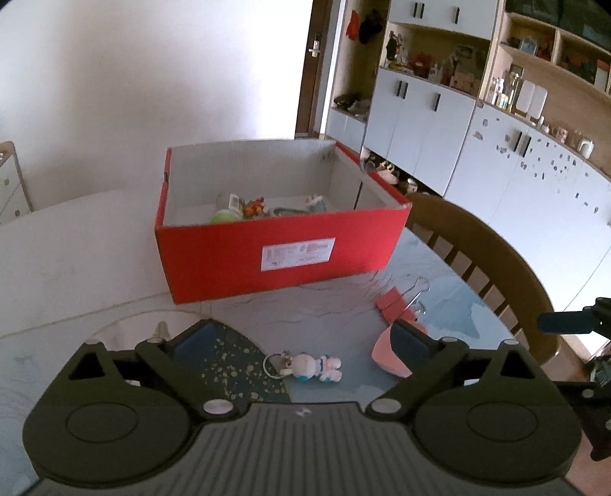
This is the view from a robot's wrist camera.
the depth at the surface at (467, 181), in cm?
162.5 cm from the camera.
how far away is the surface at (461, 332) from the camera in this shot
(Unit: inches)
Estimated at 11.8 in.
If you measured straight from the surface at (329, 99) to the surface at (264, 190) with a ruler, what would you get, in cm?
258.5 cm
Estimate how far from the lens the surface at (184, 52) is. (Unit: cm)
77.3 cm, roughly.
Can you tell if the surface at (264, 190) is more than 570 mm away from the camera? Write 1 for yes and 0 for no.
0
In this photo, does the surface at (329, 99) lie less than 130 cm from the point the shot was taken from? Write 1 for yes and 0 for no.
0
